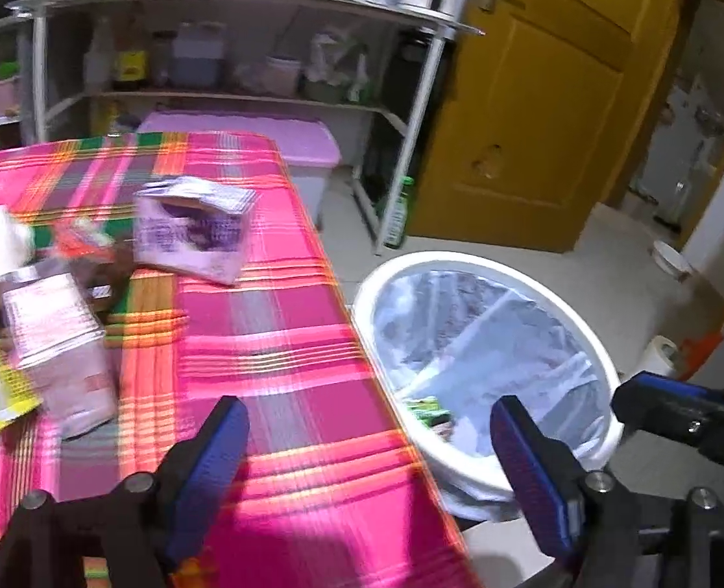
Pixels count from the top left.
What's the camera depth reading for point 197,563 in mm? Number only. 119
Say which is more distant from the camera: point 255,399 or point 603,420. point 603,420
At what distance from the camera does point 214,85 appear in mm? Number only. 1026
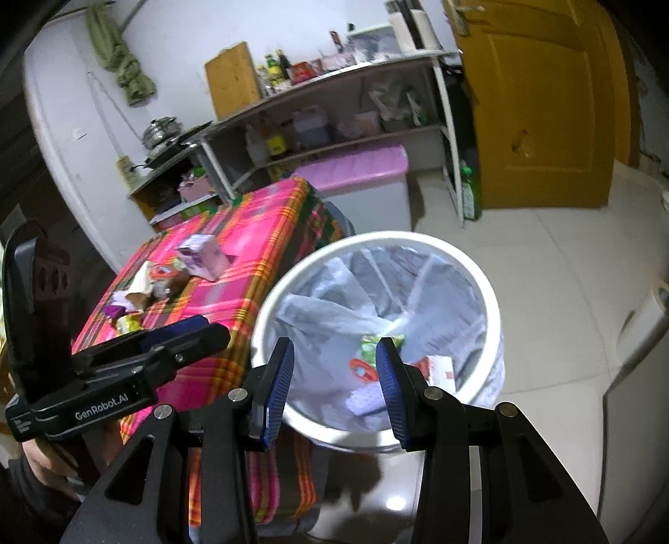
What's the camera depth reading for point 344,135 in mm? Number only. 1082
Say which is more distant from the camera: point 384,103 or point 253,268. point 384,103
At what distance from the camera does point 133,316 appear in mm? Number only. 315
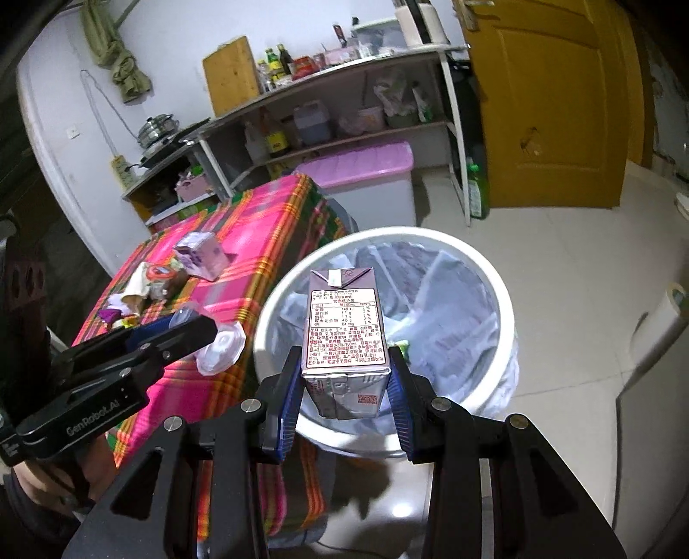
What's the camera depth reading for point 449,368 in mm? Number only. 293
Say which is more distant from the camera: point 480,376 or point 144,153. point 144,153
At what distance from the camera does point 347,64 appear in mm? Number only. 623
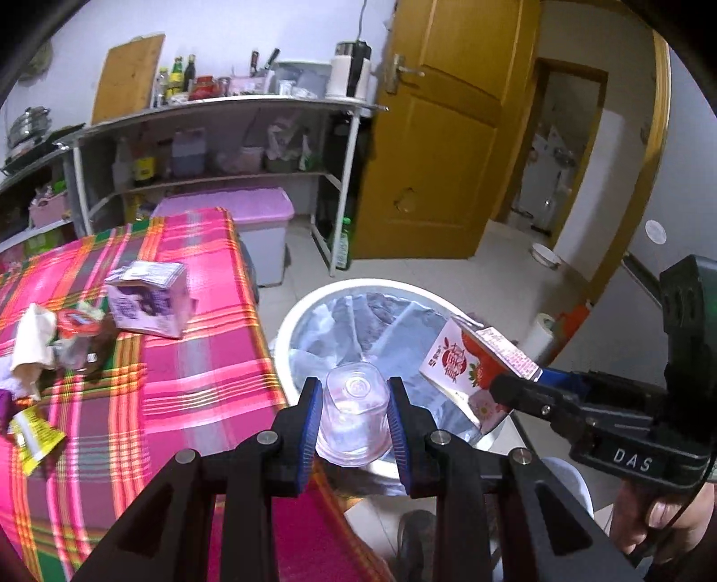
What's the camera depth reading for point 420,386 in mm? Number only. 365
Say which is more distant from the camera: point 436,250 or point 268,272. point 436,250
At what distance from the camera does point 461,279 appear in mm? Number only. 1385
